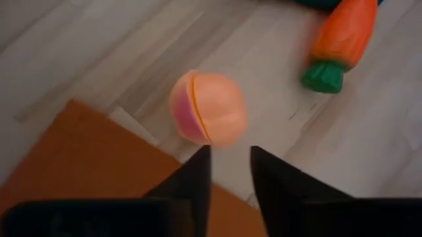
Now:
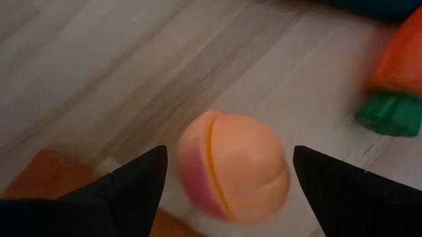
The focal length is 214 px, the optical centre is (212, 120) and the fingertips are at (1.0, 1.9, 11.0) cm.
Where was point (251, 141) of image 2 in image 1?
[219, 88]
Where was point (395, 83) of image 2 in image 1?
[323, 53]
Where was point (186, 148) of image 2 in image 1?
[177, 90]
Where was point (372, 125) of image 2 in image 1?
[311, 86]
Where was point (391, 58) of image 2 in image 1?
[323, 35]
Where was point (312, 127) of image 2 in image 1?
[269, 88]
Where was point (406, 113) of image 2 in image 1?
[330, 75]
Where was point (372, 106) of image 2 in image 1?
[309, 71]
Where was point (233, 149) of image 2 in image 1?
[207, 92]
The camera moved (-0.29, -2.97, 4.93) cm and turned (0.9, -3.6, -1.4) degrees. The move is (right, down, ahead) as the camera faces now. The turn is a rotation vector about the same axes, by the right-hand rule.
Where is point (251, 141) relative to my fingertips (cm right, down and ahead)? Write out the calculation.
Same point in image 1: (219, 88)
Lens distortion: small
Without the rotation = (219, 88) rotated by (-0.9, 3.6, 1.4) degrees = (233, 92)
Shift in y = 92 − 141 = -49 px
Pixels from centre = 92 − 120 = -28 px
Depth = (focal length × move down − pixels from centre × move ahead) ÷ shift = (214 × (-2.97) − (-28) × 4.93) ÷ (-49) = (-635.58 − (-138.04)) ÷ (-49) = -497.54 ÷ (-49) = 10.2 cm
Right of the camera = (x − centre x) × depth ÷ focal length = (251 − 212) × 10.2 ÷ 214 = 1.9 cm
Down from the camera = (y − centre y) × depth ÷ focal length = (141 − 120) × 10.2 ÷ 214 = 1.0 cm
From the fingertips = (right, down, depth) − fingertips = (1.9, 1.0, 10.2) − (1.0, 1.9, 11.0) = (0.9, -0.9, -0.8) cm
Between the fingers? maybe
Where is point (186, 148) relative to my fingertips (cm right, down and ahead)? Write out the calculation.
Same point in image 1: (177, 90)
Lens distortion: small
Without the rotation = (177, 90) rotated by (-0.9, 3.6, 1.4) degrees = (191, 93)
Shift in y = 93 − 148 = -55 px
Pixels from centre = 93 − 120 = -27 px
Depth = (focal length × move down − pixels from centre × move ahead) ÷ shift = (214 × (-2.97) − (-27) × 4.93) ÷ (-55) = (-635.58 − (-133.11)) ÷ (-55) = -502.47 ÷ (-55) = 9.1 cm
Right of the camera = (x − centre x) × depth ÷ focal length = (186 − 212) × 9.1 ÷ 214 = -1.1 cm
Down from the camera = (y − centre y) × depth ÷ focal length = (148 − 120) × 9.1 ÷ 214 = 1.2 cm
From the fingertips = (right, down, depth) − fingertips = (-1.1, 1.2, 9.1) − (1.0, 1.9, 11.0) = (-2.1, -0.7, -1.9) cm
Between the fingers? maybe
